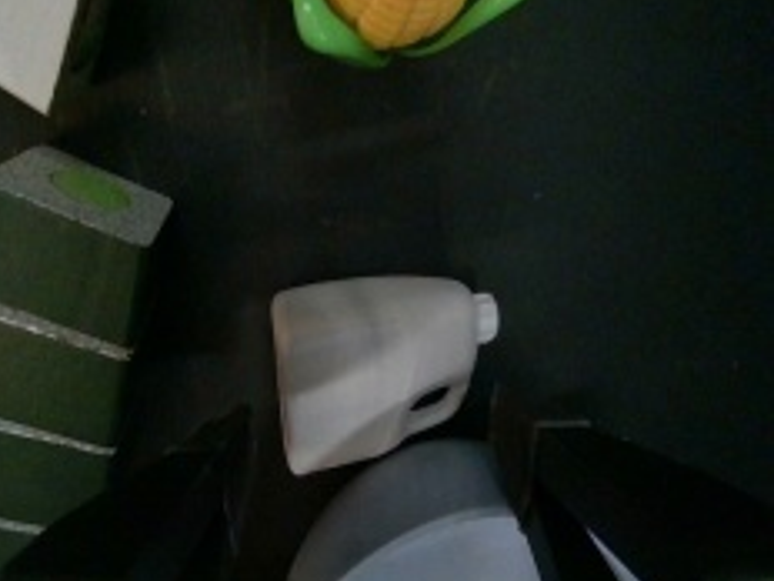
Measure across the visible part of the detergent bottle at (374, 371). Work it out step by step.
Real size ≈ 6.1 cm
Endpoints: (280, 381), (476, 362)
Size in the image = √((476 - 280)² + (381 - 362)²) = 197 px
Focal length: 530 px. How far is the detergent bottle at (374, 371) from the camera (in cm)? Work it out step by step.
Distance = focal length · real size / size in the image = 530 · 6.1 / 197 = 16.4 cm
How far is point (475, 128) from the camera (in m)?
0.16
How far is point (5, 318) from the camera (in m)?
0.12
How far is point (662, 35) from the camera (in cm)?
15.9
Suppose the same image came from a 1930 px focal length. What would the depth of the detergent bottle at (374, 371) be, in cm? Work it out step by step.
Distance = focal length · real size / size in the image = 1930 · 6.1 / 197 = 59.8 cm
